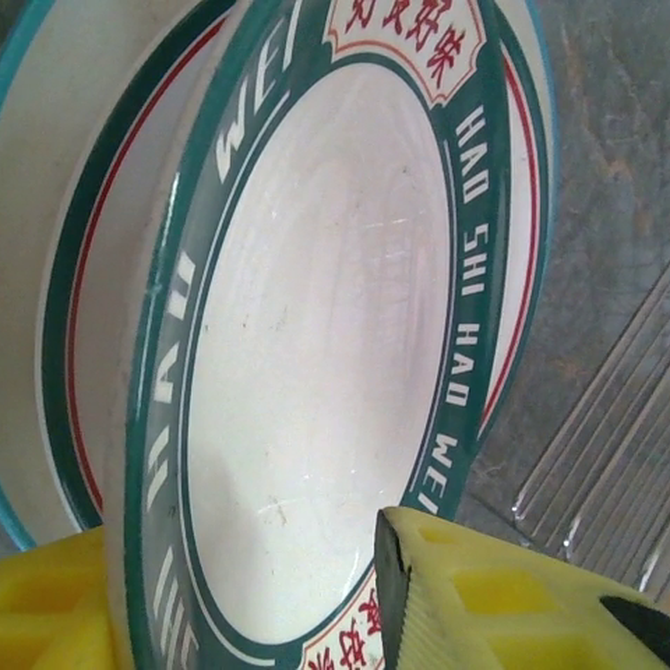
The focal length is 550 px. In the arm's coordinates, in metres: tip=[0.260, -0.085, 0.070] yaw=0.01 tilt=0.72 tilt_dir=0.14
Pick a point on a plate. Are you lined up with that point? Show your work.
Plate: pixel (313, 313)
Where the gripper would land, going straight down: (116, 411)
Gap right in the picture ≈ 0.052 m
Gap up in the picture ≈ 0.018 m
Picture right, in the arm's axes = (cos(yaw), sin(yaw)) = (cos(0.01), sin(0.01)) = (1.000, 0.010)
Picture up, in the arm's axes = (-sin(yaw), cos(yaw)) = (-0.010, 1.000)
Move = gap right × picture right + gap up × picture up = 0.052 × (1.000, 0.010) + 0.018 × (-0.010, 1.000) = (0.052, 0.019) m
New position = tip + move = (0.260, -0.085) + (0.052, 0.019) = (0.312, -0.066) m
Distance to move = √(0.052² + 0.019²) = 0.055 m
Lined up (within 0.02 m)? 0.055 ≥ 0.02, so no
